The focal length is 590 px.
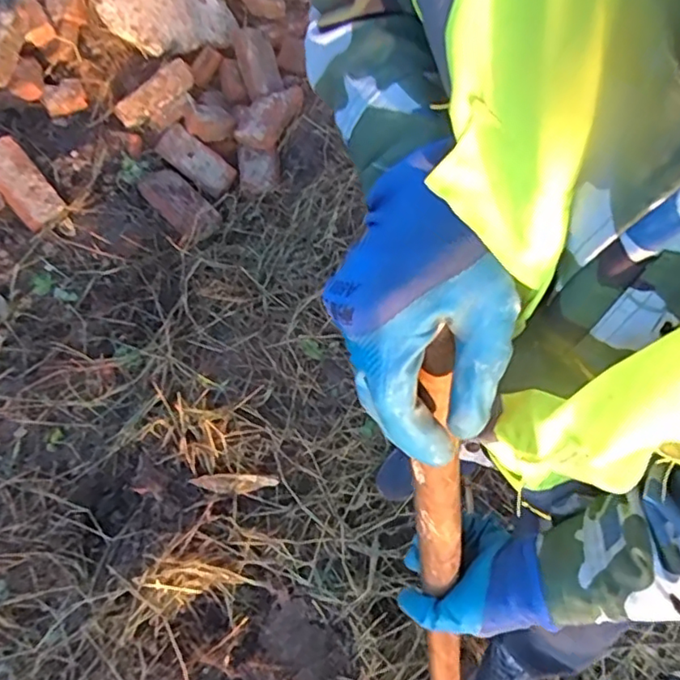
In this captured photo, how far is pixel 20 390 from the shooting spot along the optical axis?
1.375 meters

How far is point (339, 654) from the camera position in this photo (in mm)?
1130

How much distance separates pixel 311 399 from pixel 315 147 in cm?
80.3

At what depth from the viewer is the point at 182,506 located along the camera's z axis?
1247 millimetres

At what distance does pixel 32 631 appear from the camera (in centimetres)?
122.0

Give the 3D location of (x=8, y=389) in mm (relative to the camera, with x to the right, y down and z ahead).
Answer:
(-799, 120, 1420)

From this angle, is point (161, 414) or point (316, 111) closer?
point (161, 414)

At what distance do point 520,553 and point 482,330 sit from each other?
26.0 centimetres

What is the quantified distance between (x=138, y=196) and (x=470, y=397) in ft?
5.343

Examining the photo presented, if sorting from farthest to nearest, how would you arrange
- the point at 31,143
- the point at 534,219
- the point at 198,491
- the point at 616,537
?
the point at 31,143, the point at 198,491, the point at 616,537, the point at 534,219

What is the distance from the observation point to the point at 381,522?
1.243 meters

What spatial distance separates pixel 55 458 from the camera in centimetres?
135.2

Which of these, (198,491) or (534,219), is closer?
(534,219)

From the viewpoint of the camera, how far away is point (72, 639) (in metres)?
1.218

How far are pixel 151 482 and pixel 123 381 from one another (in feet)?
0.892

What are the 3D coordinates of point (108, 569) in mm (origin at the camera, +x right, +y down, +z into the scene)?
(-483, 479, 1231)

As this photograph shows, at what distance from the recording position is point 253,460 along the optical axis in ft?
4.223

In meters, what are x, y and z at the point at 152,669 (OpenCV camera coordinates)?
(-0.374, 0.658, 1.176)

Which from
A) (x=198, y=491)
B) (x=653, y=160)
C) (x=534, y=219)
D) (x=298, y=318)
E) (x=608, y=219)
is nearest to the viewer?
(x=653, y=160)

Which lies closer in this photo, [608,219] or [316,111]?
[608,219]

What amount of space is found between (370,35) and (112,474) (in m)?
1.283

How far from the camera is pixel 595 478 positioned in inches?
10.64

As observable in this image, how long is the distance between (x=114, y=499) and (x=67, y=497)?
10.8 centimetres
